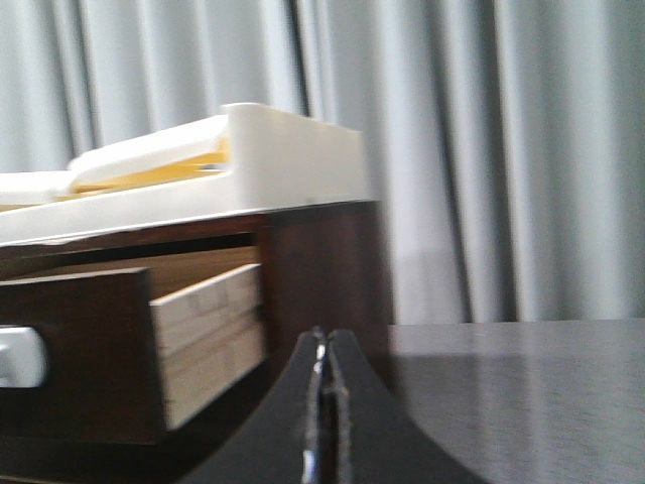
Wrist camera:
**Question:** What's the depth of point column 139, row 303 in this frame?
**Answer:** 219mm

**Question:** closer to camera: point column 144, row 313 or point column 253, row 121?
**Answer:** Point column 144, row 313

**Question:** Point column 356, row 411 — depth?
**Answer:** 78mm

